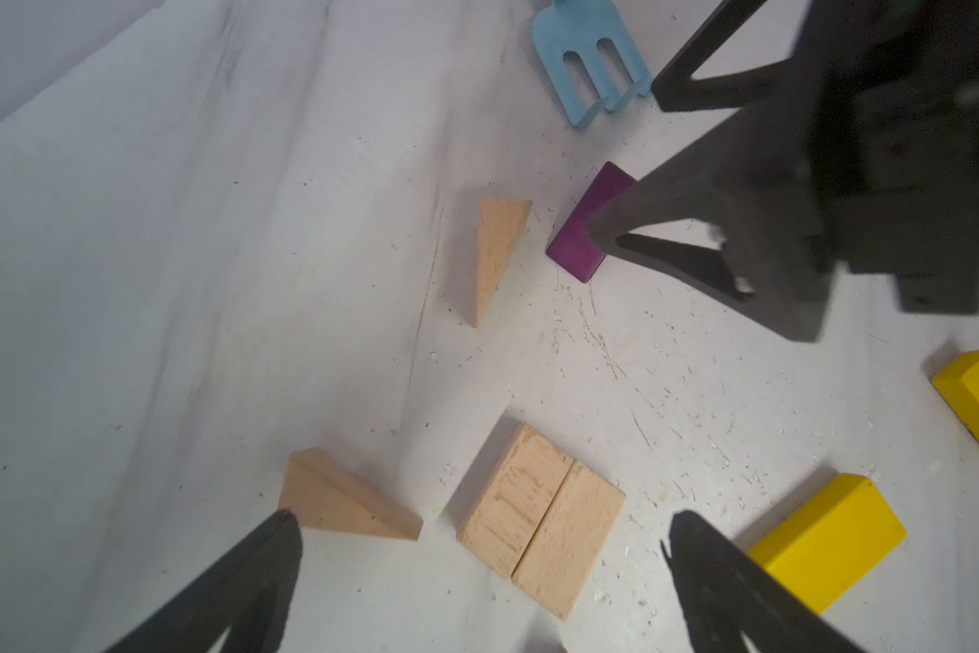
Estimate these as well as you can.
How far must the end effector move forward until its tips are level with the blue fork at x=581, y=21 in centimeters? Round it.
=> 24 cm ahead.
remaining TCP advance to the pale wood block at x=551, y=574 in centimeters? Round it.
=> Roughly 4 cm.
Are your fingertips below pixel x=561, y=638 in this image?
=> No.
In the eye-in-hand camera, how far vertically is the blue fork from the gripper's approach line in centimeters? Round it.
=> 14 cm up.
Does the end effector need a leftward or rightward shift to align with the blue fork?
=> Right, judging by the image.
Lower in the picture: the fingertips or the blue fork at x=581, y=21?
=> In the picture, the fingertips appear lower than the blue fork at x=581, y=21.
